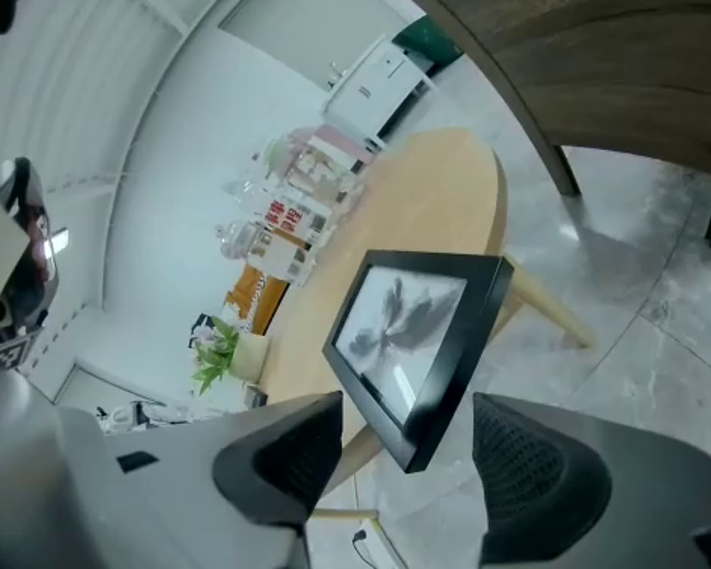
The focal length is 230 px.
<question>How far does the spot at (589,248) lie from the point of view of this shot? Round it.</question>
<answer>14 inches</answer>
<question>Is it the case that the spot at (571,242) lies farther from the camera than the spot at (477,77)? True or false?</question>
<answer>False</answer>
<question>How far does the spot at (297,197) lie from the point of view of this shot? Round it.</question>
<answer>16 inches</answer>
